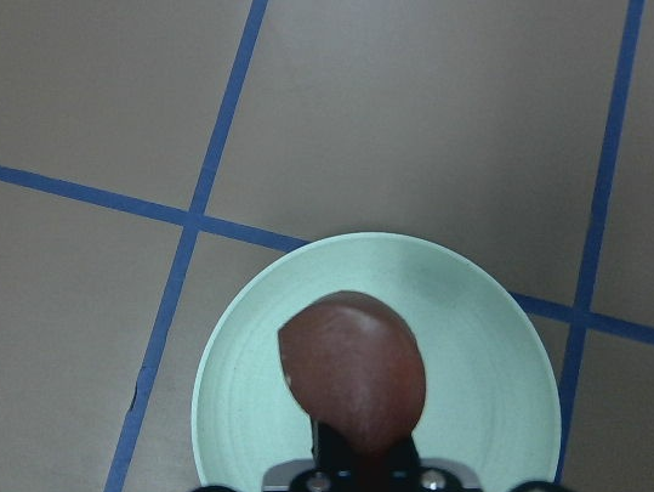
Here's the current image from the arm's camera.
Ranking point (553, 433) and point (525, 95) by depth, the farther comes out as point (525, 95).
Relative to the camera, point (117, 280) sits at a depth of 34.3 centimeters.
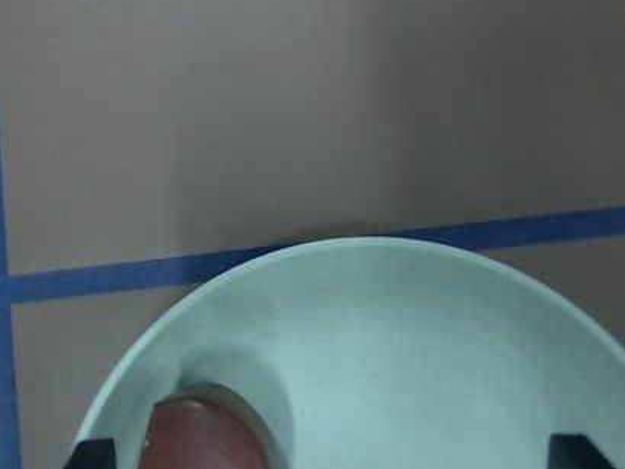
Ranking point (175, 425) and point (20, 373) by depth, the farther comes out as point (20, 373).
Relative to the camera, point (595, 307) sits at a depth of 24.7 centimeters.
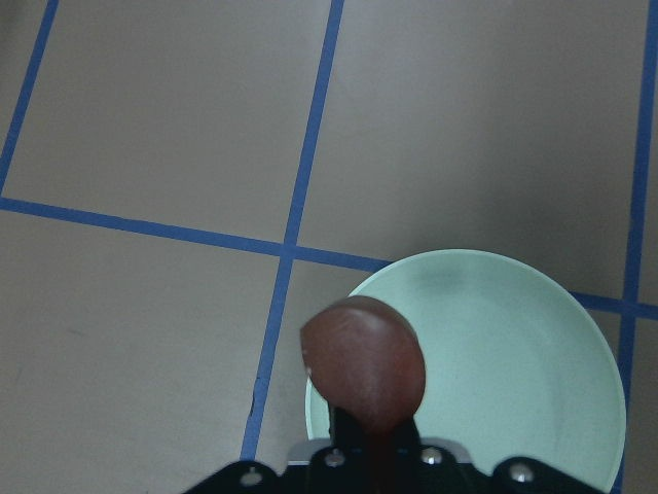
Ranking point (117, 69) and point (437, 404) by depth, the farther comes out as point (117, 69).
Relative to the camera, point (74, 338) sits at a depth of 35.1 centimeters.
